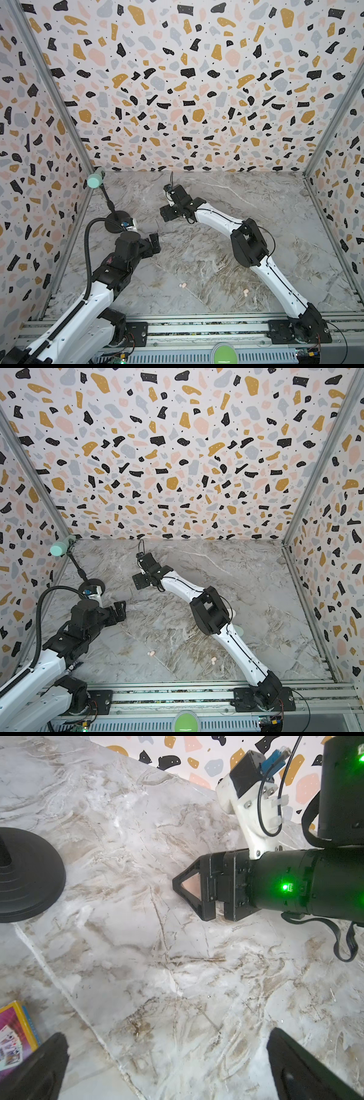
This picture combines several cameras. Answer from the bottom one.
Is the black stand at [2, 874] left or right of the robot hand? left
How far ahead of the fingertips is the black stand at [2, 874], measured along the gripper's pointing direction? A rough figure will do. around 0.16 m
